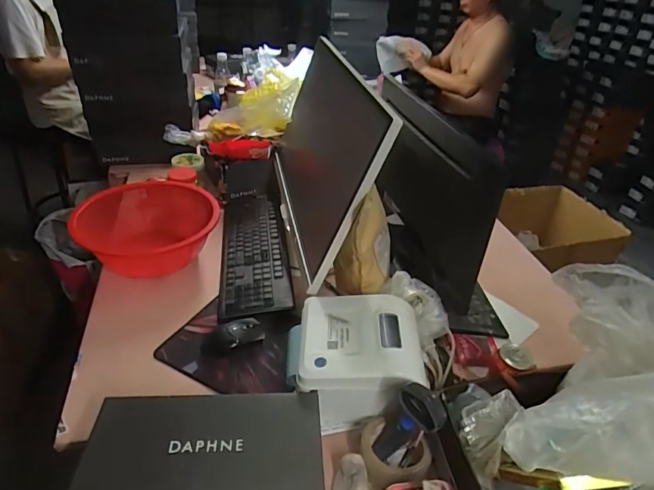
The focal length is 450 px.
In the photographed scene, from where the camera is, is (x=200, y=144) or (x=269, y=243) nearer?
(x=269, y=243)

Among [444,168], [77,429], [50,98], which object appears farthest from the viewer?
[50,98]

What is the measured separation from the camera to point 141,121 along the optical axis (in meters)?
1.204

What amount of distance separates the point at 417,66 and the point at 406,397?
81.21 inches

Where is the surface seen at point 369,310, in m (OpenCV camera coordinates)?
(0.068, 0.106, 0.734)

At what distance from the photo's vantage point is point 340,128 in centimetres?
116.3

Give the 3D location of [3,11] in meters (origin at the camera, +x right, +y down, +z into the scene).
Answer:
(-0.989, -0.714, 1.381)

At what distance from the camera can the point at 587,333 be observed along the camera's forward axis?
66.9cm

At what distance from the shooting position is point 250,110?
1.229 metres

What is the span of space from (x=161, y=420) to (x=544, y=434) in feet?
1.540

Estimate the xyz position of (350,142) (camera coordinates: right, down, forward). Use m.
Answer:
(0.061, -0.261, 1.151)

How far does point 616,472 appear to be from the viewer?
0.498 m

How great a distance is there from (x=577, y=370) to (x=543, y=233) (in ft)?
4.880

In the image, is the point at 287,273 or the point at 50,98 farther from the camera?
the point at 50,98

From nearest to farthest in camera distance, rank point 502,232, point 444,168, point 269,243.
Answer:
point 444,168 < point 502,232 < point 269,243

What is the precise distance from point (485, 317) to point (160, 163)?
0.982 m

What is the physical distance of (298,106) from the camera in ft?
4.145

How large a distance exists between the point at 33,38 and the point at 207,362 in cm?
129.6

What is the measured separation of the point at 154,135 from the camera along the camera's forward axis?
1239mm

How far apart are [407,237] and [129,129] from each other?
0.835m

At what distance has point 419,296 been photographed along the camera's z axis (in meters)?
0.813

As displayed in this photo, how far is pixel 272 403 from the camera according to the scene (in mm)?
633

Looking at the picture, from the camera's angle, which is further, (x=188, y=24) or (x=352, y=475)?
(x=188, y=24)
